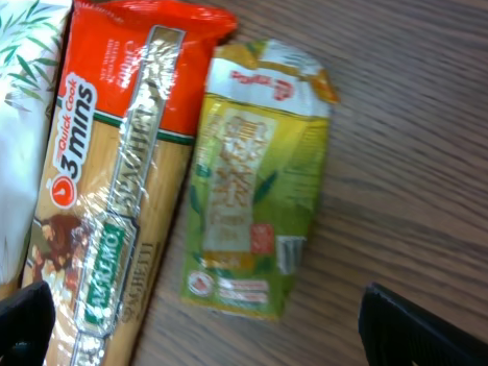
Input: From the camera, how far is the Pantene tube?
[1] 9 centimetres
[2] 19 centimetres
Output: [2]
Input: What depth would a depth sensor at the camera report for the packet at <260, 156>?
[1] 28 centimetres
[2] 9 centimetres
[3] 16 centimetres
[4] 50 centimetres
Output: [3]
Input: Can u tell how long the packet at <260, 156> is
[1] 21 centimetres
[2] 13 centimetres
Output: [2]
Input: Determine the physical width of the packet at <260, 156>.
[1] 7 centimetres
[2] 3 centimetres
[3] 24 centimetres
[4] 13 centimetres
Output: [1]
